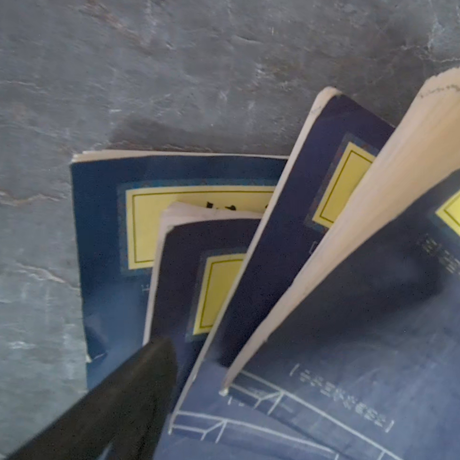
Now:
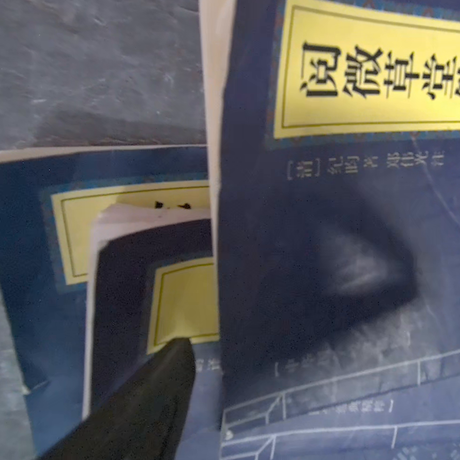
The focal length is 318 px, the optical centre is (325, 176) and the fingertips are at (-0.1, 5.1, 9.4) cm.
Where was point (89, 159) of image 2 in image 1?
[158, 162]
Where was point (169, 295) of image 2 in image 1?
[215, 282]
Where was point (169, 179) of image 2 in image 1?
[220, 183]
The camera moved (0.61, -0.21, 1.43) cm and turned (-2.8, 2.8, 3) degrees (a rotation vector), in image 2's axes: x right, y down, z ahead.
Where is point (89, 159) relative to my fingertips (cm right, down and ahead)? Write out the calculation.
Same point in image 1: (158, 162)
Lens distortion: small
Without the rotation = (158, 162) rotated by (2.8, -2.8, -3) degrees = (136, 155)
Shift in x = 136 - 89 = 47 px
Pixels from centre = 136 - 325 = -189 px
Depth = (focal length · move right - pixels from centre · move ahead) / shift = (318 · 0.61 - (-189) · 1.43) / 47 = (193.98 - (-270.27)) / 47 = 464.25 / 47 = 9.9 cm
Right of the camera = (x - centre x) · depth / focal length = (89 - 325) · 9.9 / 318 = -7.3 cm
Down from the camera = (y - centre y) · depth / focal length = (159 - 176) · 9.9 / 318 = -0.5 cm
Offset = (right, down, depth) - fingertips = (-7.3, -0.5, 9.9) - (-0.1, 5.1, 9.4) = (-7.2, -5.6, 0.5) cm
Would the fingertips close on that exact spot? no
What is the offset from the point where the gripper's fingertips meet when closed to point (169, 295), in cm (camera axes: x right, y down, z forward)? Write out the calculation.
Same point in image 1: (215, 282)
Lens distortion: small
Without the rotation = (215, 282) rotated by (2.8, -2.8, -3) degrees = (205, 273)
Shift in x = 205 - 169 = 36 px
Pixels from centre = 205 - 325 = -120 px
Depth = (focal length · move right - pixels from centre · move ahead) / shift = (318 · 0.61 - (-120) · 1.43) / 36 = (193.98 - (-171.6)) / 36 = 365.58 / 36 = 10.2 cm
Right of the camera ≈ -5.0 cm
Down from the camera ≈ 3.6 cm
Offset = (right, down, depth) - fingertips = (-5.0, 3.6, 10.2) - (-0.1, 5.1, 9.4) = (-4.9, -1.5, 0.8) cm
Would the fingertips close on that exact spot? maybe
